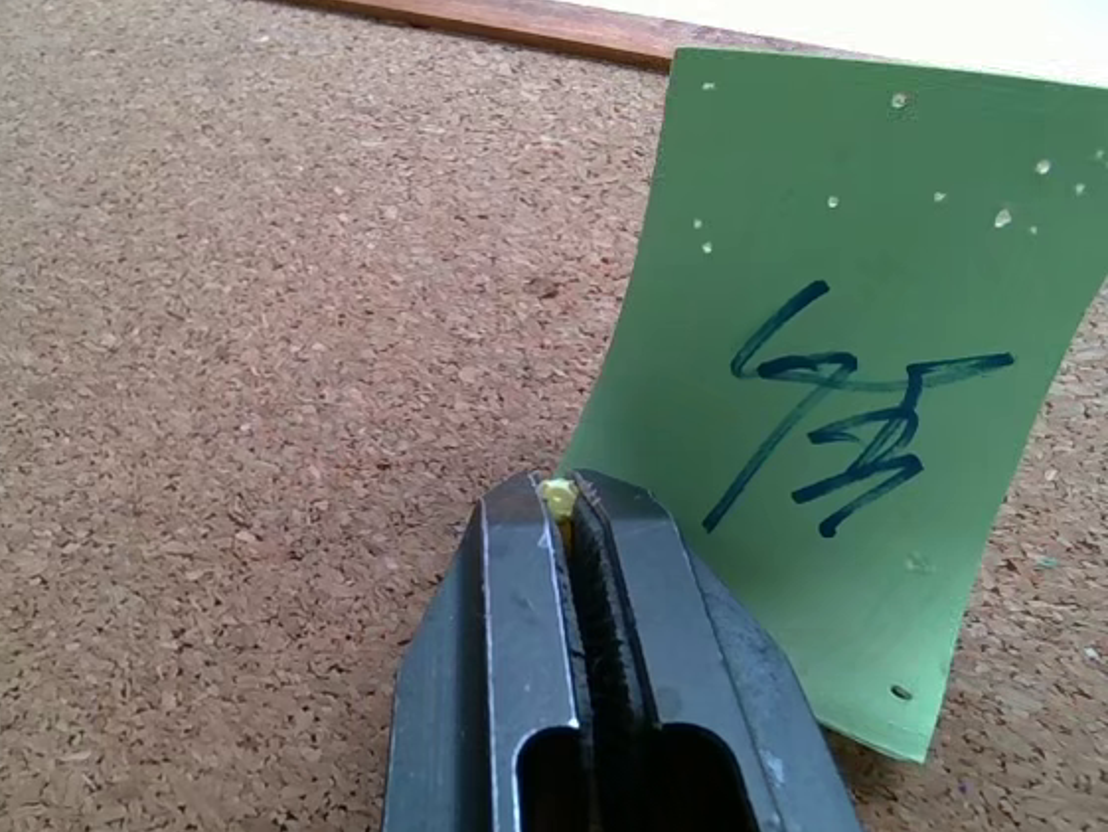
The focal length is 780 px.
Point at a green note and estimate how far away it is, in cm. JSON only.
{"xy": [873, 251], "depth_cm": 8.9}
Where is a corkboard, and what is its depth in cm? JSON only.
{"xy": [228, 283], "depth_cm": 14.0}
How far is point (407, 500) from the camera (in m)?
0.111
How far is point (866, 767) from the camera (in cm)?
8.7
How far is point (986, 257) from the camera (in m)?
0.085
